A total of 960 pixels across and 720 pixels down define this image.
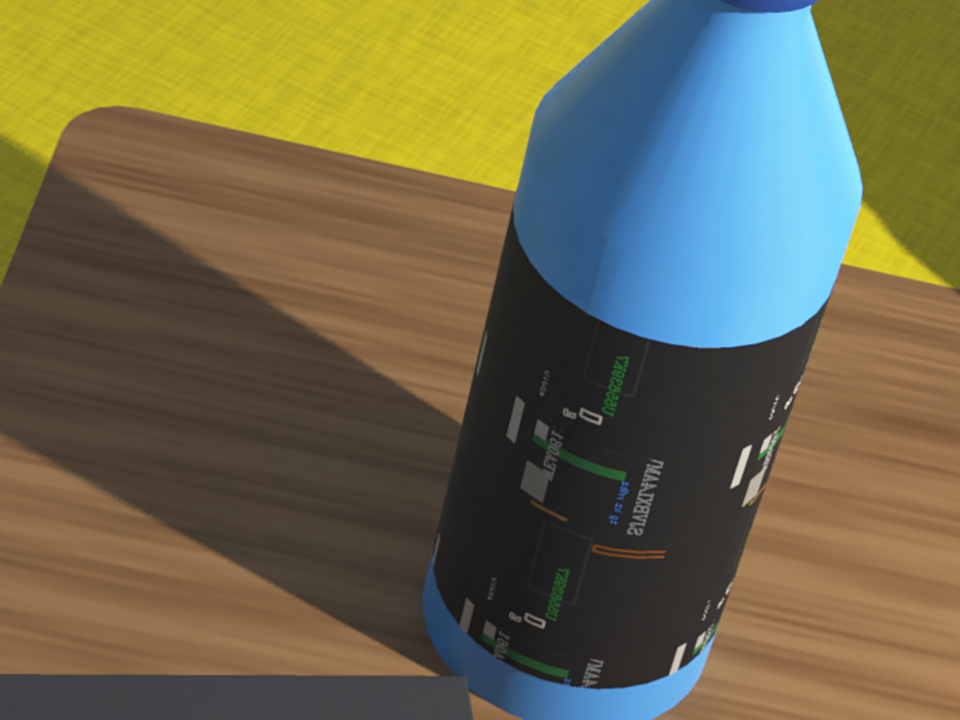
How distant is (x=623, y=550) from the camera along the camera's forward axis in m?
0.617

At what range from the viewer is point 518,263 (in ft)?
1.945

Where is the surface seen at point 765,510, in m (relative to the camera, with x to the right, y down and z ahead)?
(0.071, 0.037, 0.720)

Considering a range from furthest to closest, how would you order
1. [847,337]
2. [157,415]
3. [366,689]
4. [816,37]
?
1. [847,337]
2. [157,415]
3. [366,689]
4. [816,37]

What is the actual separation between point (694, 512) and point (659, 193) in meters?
0.084

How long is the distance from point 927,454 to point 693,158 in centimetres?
21.1

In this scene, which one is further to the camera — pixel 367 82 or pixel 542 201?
pixel 367 82

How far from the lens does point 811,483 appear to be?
73.0 cm

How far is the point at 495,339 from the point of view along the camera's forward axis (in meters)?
0.610

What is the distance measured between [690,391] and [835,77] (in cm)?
29.1

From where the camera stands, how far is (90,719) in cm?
59.1

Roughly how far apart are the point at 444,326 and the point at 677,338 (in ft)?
0.591

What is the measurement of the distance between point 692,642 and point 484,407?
77mm

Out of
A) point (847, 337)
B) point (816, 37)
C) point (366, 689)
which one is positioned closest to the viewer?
point (816, 37)

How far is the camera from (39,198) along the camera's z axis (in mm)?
758

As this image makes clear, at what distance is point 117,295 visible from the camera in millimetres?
737

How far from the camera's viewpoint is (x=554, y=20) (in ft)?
2.798

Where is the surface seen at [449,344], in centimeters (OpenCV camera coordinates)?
(-0.8, -0.4, 74.4)

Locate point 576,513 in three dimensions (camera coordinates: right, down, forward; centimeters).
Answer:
(2.0, 3.2, 61.3)

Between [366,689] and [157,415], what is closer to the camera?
[366,689]

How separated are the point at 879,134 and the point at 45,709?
1.144 feet

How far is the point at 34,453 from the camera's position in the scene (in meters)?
0.692

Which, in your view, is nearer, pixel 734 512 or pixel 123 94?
pixel 734 512
